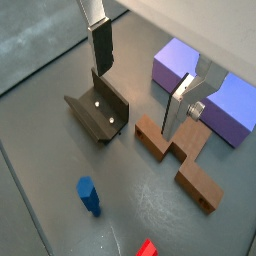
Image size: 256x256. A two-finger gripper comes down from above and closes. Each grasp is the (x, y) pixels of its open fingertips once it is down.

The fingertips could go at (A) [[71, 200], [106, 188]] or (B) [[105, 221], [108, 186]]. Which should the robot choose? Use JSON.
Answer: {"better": "A", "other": "slips"}

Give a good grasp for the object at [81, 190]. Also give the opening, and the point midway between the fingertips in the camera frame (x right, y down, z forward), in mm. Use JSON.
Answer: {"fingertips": [[76, 209], [101, 184]], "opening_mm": 42, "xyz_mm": [-50, 72, 219]}

